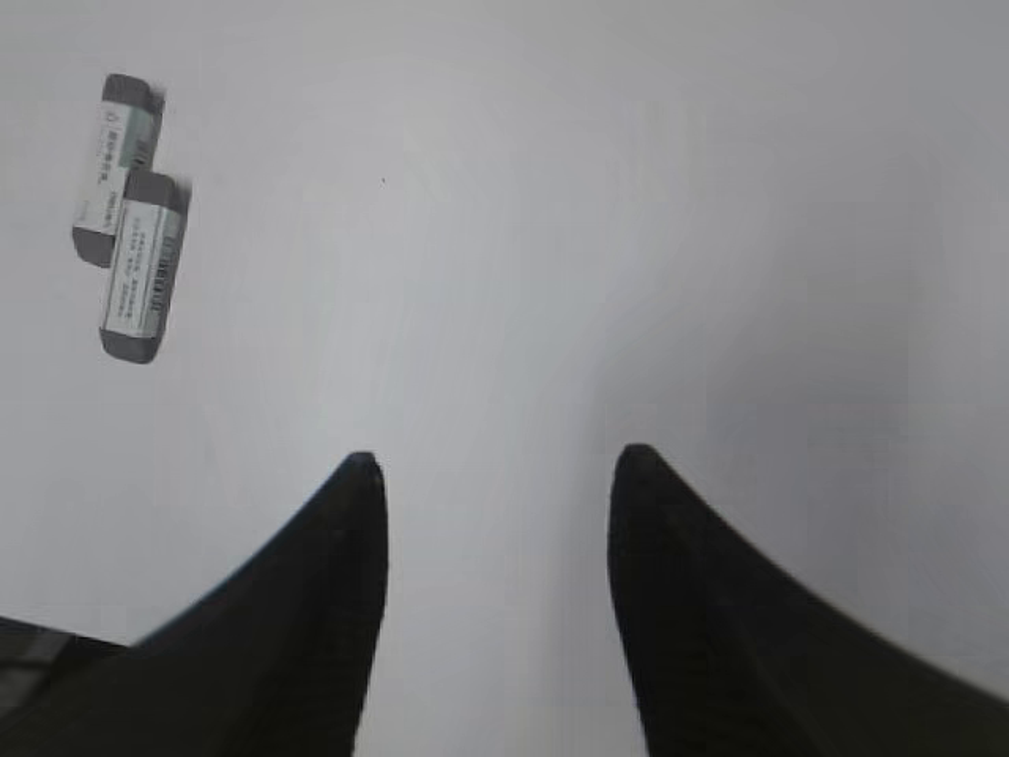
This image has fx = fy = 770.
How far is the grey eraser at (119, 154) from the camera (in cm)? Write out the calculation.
Real span ≈ 6.6 cm
Opposite edges: (93, 264), (138, 79)
Span in pixels = √((138 - 93)² + (264 - 79)²) = 190 px
Depth = focal length · real span / span in pixels = 770 · 6.6 / 190 = 26.7 cm
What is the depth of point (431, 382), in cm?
26.5
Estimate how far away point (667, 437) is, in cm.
25.9
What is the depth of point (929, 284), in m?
0.255
